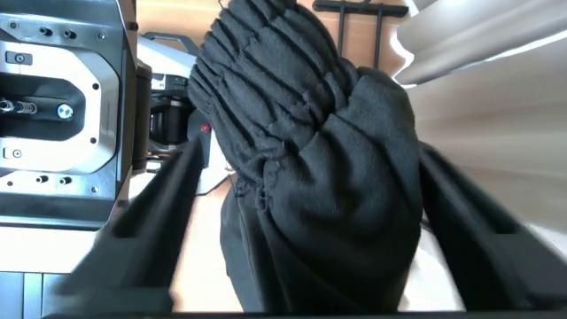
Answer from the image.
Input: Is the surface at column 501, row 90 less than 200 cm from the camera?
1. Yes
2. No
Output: 1
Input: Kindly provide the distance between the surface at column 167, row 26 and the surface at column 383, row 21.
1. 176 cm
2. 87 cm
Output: 2
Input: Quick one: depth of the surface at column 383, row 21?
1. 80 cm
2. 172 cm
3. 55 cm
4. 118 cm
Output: 4
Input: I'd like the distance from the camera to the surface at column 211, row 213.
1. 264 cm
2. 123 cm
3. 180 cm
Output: 2
